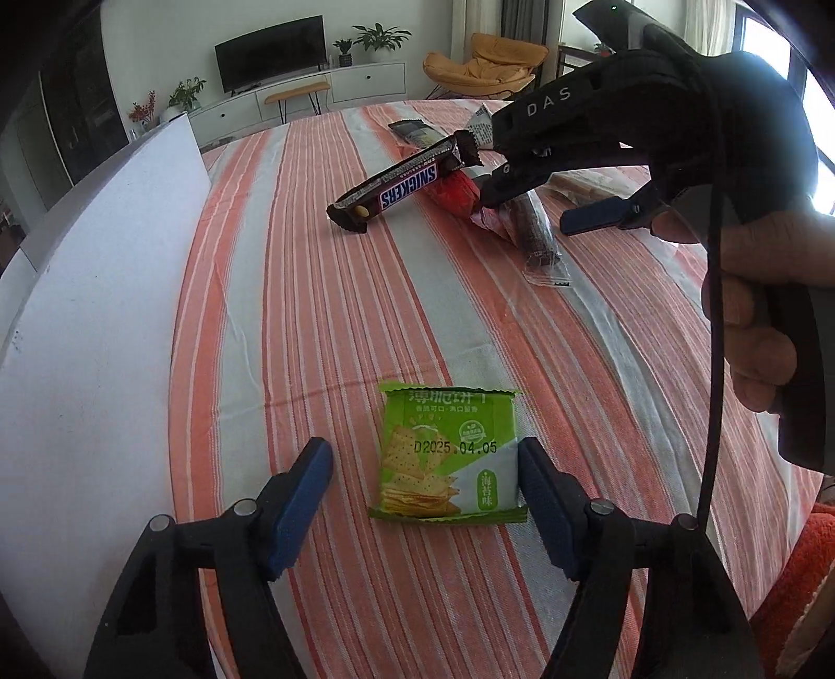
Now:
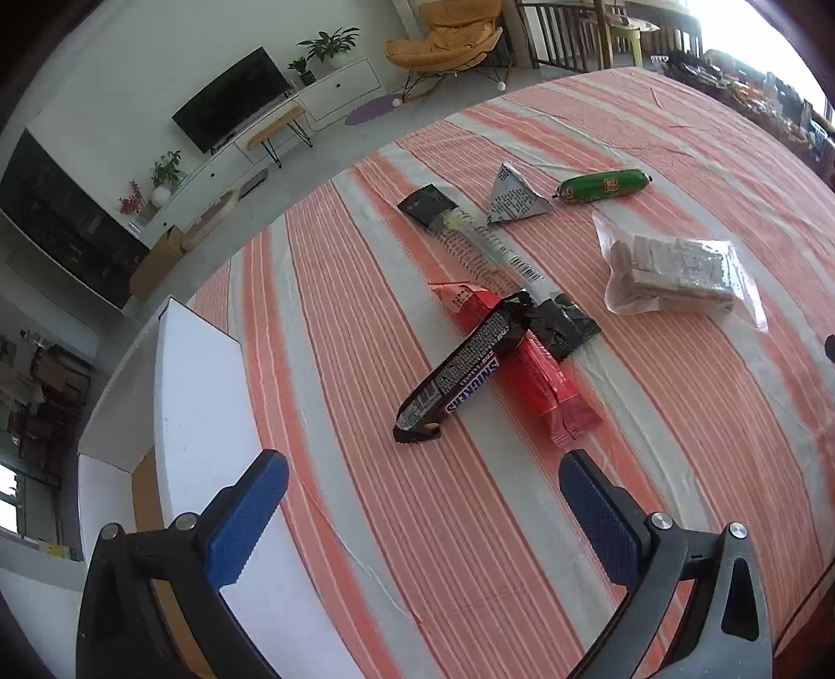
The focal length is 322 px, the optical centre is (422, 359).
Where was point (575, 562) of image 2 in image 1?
[482, 353]
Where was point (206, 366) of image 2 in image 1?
[184, 166]
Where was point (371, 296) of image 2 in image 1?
[343, 162]
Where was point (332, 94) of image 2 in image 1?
[360, 83]
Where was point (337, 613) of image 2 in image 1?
[180, 391]
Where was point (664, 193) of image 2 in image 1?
[611, 172]
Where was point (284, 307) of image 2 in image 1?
[263, 165]
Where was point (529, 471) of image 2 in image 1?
[441, 265]
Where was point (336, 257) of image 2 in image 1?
[324, 143]
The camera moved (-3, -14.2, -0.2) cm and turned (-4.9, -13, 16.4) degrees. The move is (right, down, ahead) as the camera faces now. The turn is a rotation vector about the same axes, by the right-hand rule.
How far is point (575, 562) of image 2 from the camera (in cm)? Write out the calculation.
Same point in image 1: (482, 353)
Lens distortion: too large to triangulate
Depth by eye: about 14.0 cm
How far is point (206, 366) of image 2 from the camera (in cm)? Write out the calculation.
Same point in image 1: (184, 166)
Lens distortion: too large to triangulate
Depth by eye: about 23.8 cm
